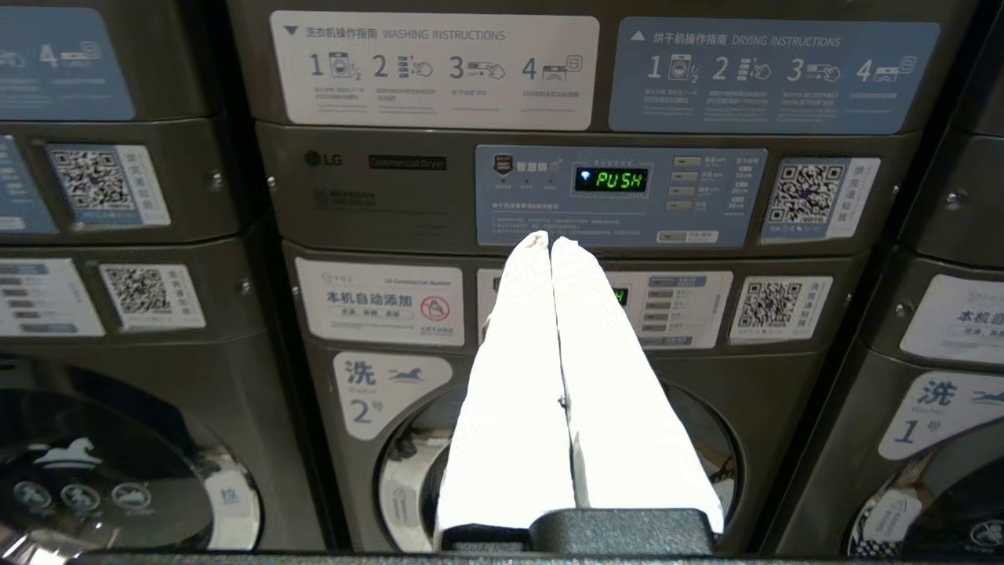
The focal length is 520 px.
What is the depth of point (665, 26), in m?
0.430
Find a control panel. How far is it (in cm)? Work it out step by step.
Location: (620, 196)
Edges: (476, 195), (755, 199)
Apparent size = sqrt((755 - 476)^2 + (199 - 195)^2) = 279 px
True size: about 27.6 cm
Distance from the camera = focal length * true size / apparent size = 520 * 27.6 / 279 = 51.4 cm
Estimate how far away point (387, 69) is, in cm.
45.1
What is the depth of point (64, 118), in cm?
48.7
